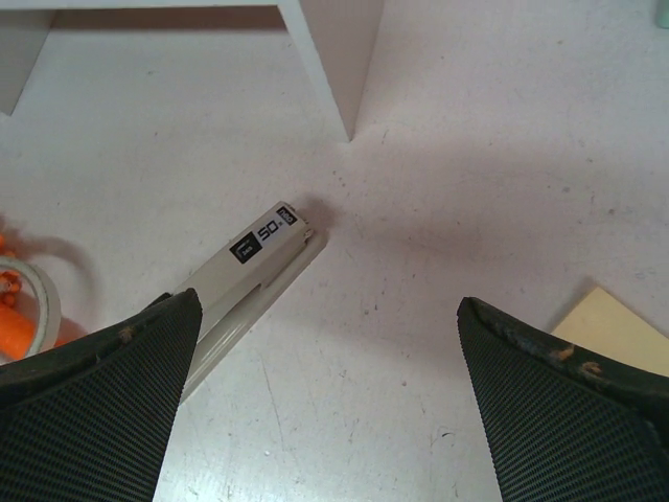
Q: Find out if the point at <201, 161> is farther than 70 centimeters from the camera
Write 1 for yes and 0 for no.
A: 0
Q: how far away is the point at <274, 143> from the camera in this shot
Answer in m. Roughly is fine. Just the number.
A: 0.29
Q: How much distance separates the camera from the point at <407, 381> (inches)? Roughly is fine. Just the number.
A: 9
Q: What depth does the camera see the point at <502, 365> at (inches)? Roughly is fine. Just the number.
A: 4
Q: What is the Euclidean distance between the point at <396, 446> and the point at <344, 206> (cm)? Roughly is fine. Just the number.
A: 14
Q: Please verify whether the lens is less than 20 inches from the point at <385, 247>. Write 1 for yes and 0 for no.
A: 1
